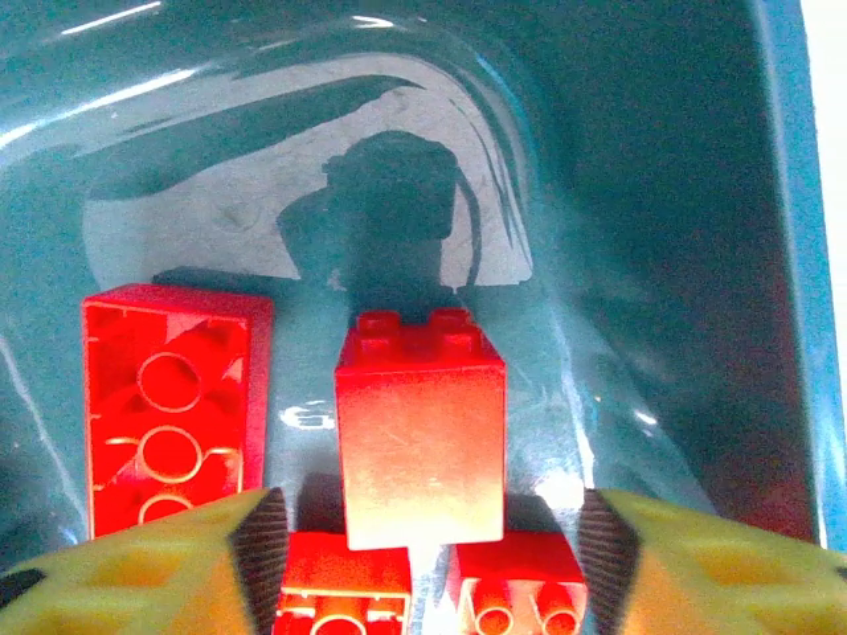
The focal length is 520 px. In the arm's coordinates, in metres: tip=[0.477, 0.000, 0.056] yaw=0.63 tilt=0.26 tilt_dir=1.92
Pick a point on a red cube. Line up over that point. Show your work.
Red cube: pixel (421, 443)
Going straight down, the gripper lands at: (429, 490)
Error right in the image ≈ -0.001 m
Error up in the image ≈ 0.011 m
Image right, in the arm's axes = (cos(yaw), sin(yaw)) = (cos(0.63), sin(0.63)) = (0.808, 0.589)
Image up, in the arm's axes = (-sin(yaw), cos(yaw)) = (-0.589, 0.808)
Move = error right · image right + error up · image up = -0.001 · (0.808, 0.589) + 0.011 · (-0.589, 0.808) = (-0.007, 0.008) m
Goal = tip + move = (0.477, 0.000) + (-0.007, 0.008) = (0.470, 0.008) m
Distance to move = √((-0.007)² + 0.008²) = 0.011 m
Lined up before moving (within 0.02 m)? 0.011 < 0.02, so yes
